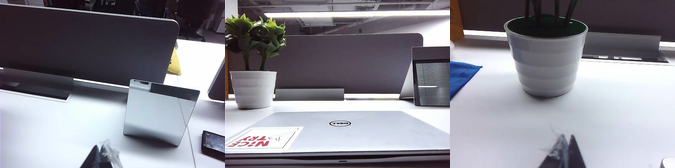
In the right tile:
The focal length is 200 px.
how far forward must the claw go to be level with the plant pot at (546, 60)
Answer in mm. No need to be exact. That'd be 242 mm.
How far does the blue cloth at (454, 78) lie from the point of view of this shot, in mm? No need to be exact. It's 436 mm away.
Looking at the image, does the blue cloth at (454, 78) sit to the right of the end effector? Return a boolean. False
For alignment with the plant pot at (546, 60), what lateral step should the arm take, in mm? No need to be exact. Estimate: 62 mm to the left.
